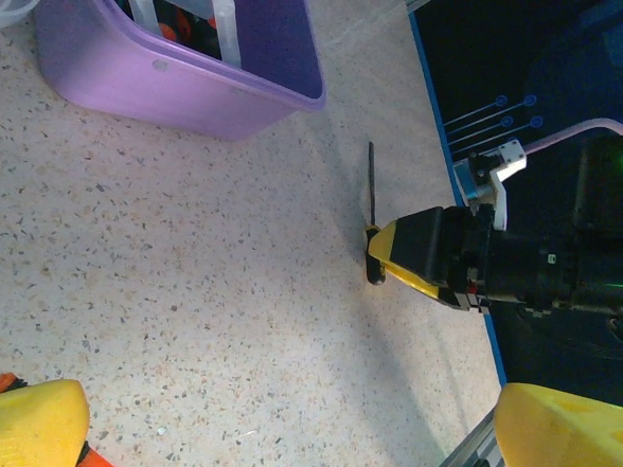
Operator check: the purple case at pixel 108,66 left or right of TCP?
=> left
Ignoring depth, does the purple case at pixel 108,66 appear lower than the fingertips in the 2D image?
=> no
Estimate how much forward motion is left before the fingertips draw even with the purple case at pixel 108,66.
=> 12.8 centimetres
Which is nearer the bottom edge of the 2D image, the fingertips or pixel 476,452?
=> pixel 476,452
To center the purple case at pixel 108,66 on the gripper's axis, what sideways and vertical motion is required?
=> left by 8.0 centimetres; up by 6.5 centimetres
